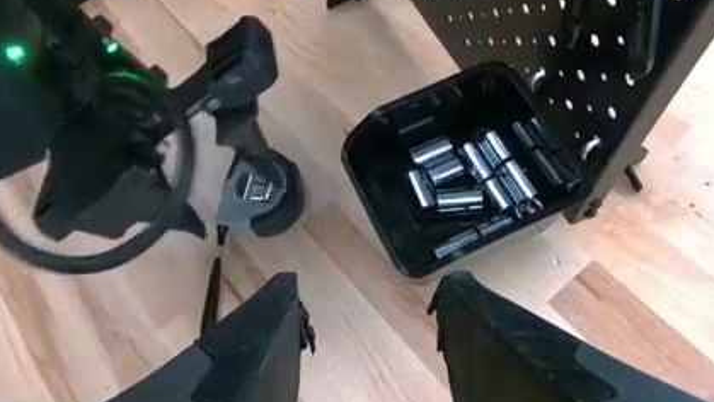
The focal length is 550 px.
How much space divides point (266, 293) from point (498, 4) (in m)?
0.291

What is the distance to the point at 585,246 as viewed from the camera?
0.387 m

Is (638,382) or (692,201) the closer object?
(638,382)

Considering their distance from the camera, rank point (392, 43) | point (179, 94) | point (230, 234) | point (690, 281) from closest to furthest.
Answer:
point (179, 94) < point (690, 281) < point (230, 234) < point (392, 43)

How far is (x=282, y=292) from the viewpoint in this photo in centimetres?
9.4

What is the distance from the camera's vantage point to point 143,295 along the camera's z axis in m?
0.418

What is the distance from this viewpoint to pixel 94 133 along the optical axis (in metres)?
0.257

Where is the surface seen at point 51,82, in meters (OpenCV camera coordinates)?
(-0.134, -0.052, 0.233)

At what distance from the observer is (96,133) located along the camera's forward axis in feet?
0.843

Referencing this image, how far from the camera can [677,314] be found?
0.362 m

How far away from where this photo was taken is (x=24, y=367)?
1.335ft

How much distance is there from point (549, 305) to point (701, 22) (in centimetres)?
21.8

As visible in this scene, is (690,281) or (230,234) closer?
(690,281)

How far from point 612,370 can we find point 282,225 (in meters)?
0.344

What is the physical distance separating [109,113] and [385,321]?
0.740ft

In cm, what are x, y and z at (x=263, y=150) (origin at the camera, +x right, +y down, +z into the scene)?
(-6.0, -3.2, 34.9)

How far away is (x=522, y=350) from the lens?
0.241 feet

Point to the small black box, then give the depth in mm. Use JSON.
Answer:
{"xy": [477, 184], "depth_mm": 339}
